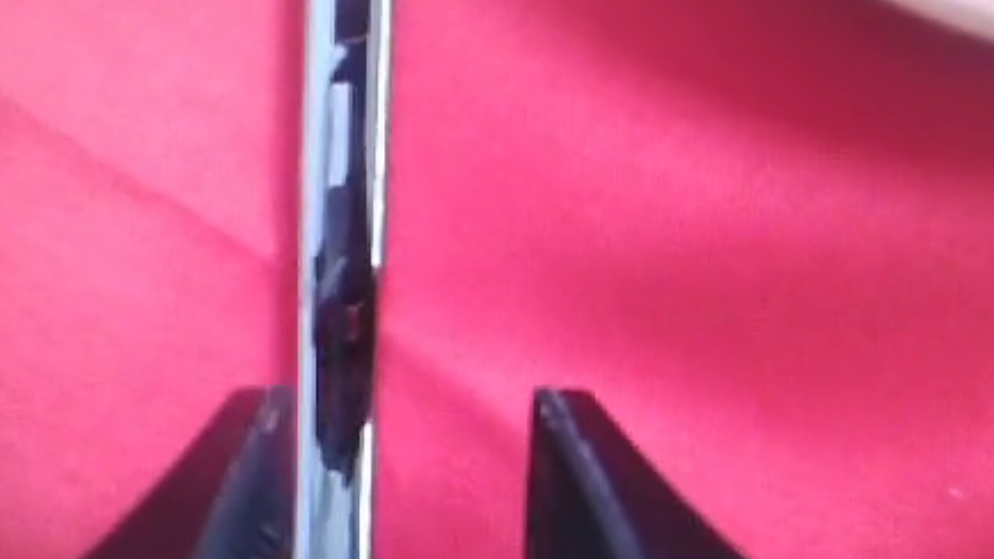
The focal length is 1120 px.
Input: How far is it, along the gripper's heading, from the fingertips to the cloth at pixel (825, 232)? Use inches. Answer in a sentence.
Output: Moving straight along its axis, the tool tip reaches the level of the cloth after 0.9 inches.
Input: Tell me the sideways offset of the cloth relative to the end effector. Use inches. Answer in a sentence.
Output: The horizontal offset in the image from the tool tip to the cloth is 1.9 inches right.
